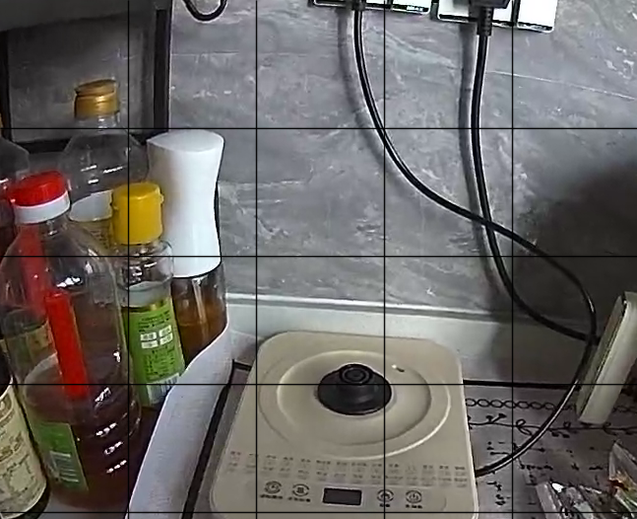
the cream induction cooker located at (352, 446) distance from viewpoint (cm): 40
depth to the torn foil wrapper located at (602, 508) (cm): 34
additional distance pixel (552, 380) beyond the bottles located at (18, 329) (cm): 18
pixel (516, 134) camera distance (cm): 46
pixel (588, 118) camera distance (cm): 44
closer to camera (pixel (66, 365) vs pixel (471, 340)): pixel (66, 365)
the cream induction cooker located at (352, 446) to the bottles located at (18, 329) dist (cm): 23
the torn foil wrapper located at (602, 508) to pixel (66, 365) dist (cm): 35
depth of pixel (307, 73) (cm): 46
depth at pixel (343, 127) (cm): 47
